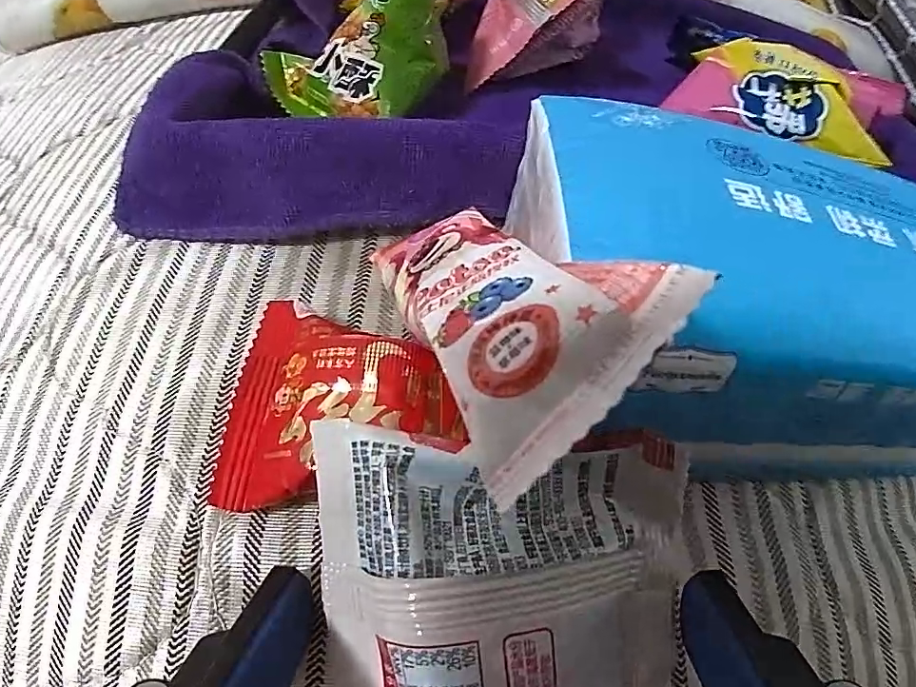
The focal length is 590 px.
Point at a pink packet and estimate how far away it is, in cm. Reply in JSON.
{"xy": [537, 344], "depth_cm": 7.6}
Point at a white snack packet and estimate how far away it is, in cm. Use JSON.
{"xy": [474, 619], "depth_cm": 9.4}
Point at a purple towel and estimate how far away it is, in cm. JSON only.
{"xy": [215, 165], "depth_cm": 14.6}
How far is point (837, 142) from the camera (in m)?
0.178
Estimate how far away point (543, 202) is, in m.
0.117
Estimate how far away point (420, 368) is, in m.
0.119
